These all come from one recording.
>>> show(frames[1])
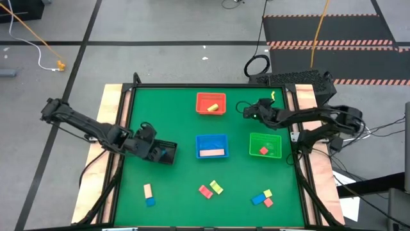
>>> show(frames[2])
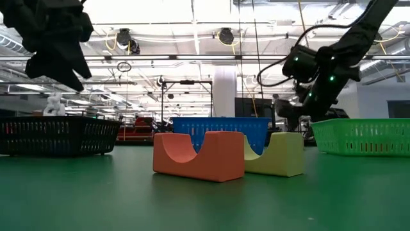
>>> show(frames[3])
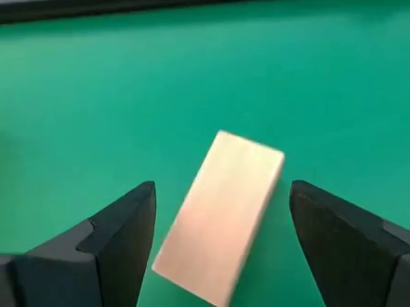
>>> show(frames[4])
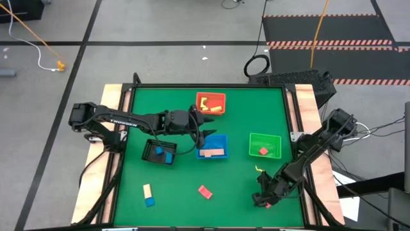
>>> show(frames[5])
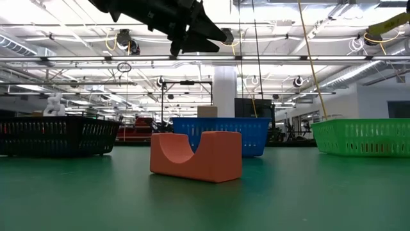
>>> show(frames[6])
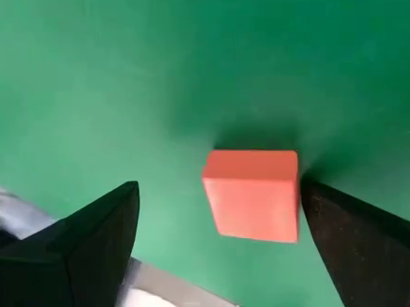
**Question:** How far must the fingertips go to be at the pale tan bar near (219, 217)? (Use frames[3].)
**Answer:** 0.4 in

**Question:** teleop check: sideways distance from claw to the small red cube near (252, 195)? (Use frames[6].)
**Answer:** 0.4 in right

